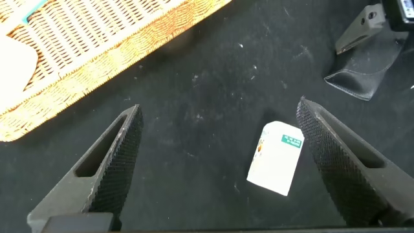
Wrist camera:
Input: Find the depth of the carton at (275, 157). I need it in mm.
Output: 240 mm
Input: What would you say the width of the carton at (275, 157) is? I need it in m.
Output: 0.052 m
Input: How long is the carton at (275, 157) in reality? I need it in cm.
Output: 7.8 cm
